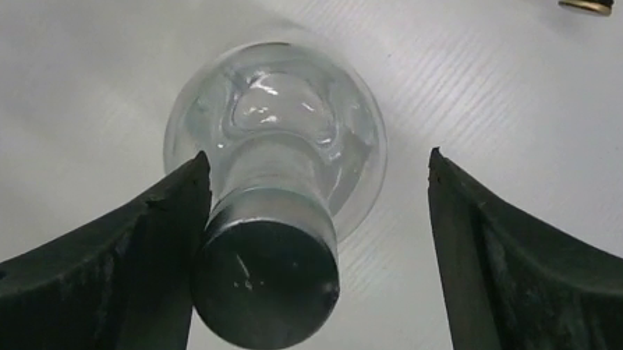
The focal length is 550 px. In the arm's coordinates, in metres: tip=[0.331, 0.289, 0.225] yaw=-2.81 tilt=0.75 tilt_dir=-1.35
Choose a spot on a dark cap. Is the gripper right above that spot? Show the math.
Dark cap: pixel (266, 276)
Going straight down, the gripper lands at: (318, 167)
Gap right in the image ≈ -0.013 m
Gap up in the image ≈ -0.013 m
Image right, in the arm's axes = (cos(yaw), sin(yaw)) = (cos(-2.81), sin(-2.81)) = (-0.946, -0.326)
Image up, in the arm's axes = (-sin(yaw), cos(yaw)) = (0.326, -0.946)
Move = gap right × image right + gap up × image up = -0.013 × (-0.946, -0.326) + (-0.013) × (0.326, -0.946) = (0.008, 0.017) m
Goal = tip + move = (0.331, 0.289) + (0.008, 0.017) = (0.339, 0.306) m
Distance to move = √(0.008² + 0.017²) = 0.019 m
Lined up (within 0.02 m)? 0.019 < 0.02, so yes
